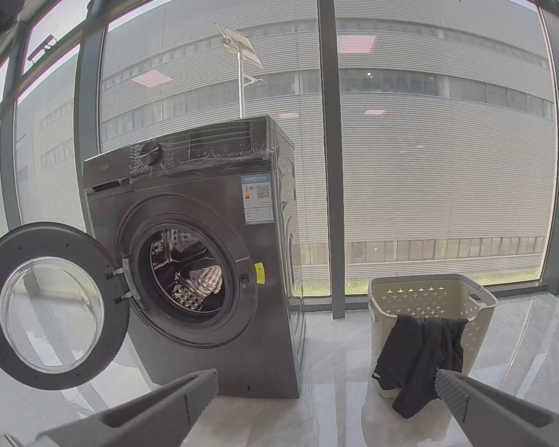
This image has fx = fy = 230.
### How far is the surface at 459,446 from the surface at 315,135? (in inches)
The vector from the surface at 459,446 to the surface at 315,135 has a length of 52.0 inches.

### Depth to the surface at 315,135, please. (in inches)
The z-distance from the camera to the surface at 315,135 is 42.9 inches.

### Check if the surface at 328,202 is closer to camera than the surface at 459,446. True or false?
False.

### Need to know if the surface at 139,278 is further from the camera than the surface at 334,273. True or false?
False.

